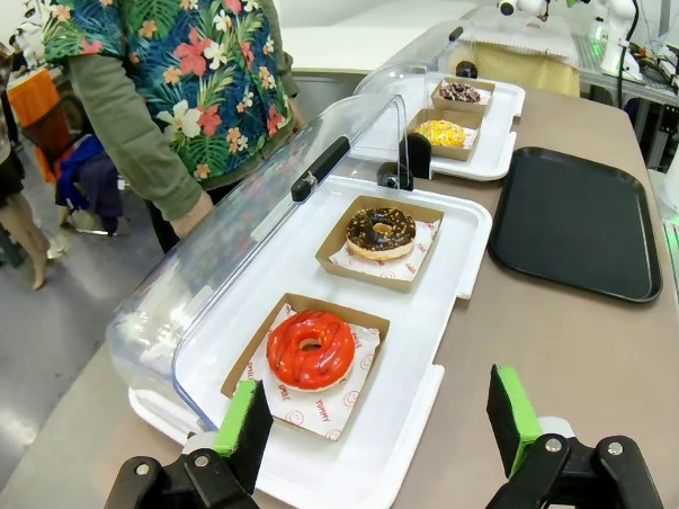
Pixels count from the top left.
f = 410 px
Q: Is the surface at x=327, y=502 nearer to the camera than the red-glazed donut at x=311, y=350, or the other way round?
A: The surface at x=327, y=502
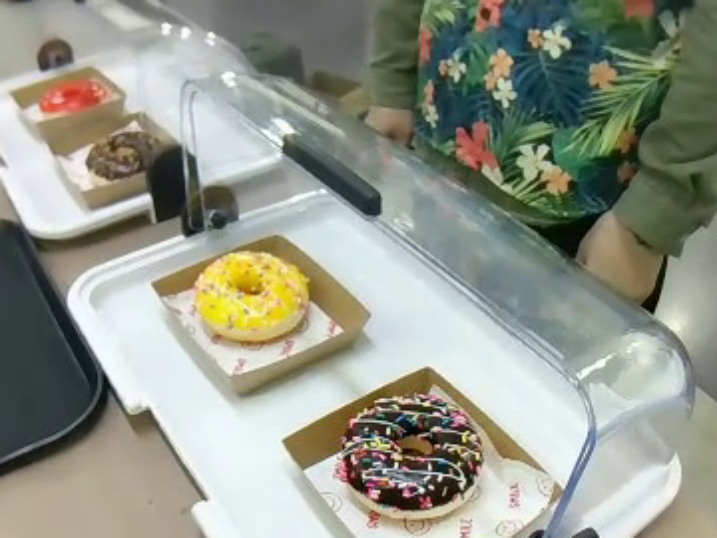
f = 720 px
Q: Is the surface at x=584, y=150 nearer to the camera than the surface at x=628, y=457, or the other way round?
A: The surface at x=628, y=457
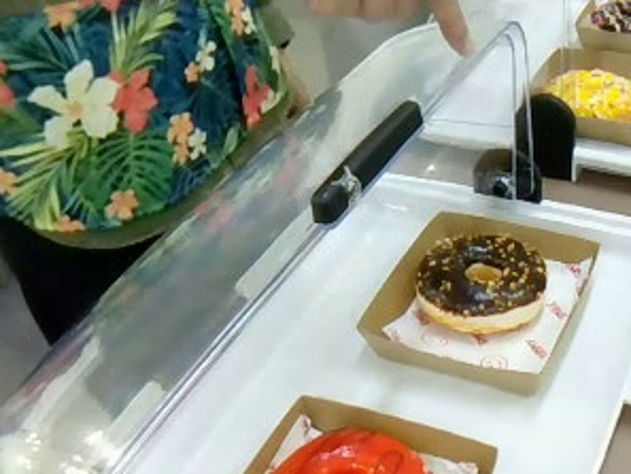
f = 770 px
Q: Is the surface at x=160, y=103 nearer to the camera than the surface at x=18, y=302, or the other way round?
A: The surface at x=160, y=103
